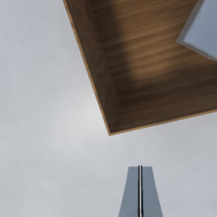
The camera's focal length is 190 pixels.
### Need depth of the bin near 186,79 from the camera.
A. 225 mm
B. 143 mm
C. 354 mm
A. 225 mm

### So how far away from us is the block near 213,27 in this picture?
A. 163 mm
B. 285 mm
A. 163 mm

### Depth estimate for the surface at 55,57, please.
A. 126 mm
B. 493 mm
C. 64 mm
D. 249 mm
D. 249 mm

